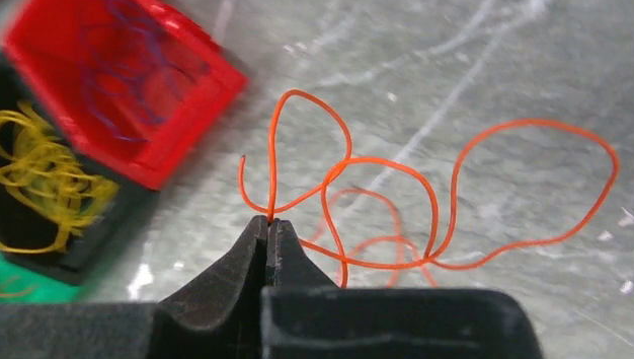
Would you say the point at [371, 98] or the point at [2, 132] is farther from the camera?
the point at [2, 132]
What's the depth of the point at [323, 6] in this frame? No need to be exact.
34 cm
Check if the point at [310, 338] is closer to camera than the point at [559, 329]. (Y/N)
Y
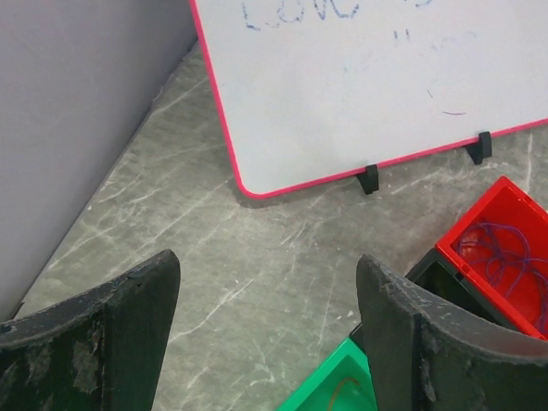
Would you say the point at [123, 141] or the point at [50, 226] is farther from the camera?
the point at [123, 141]
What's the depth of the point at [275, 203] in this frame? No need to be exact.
47 cm
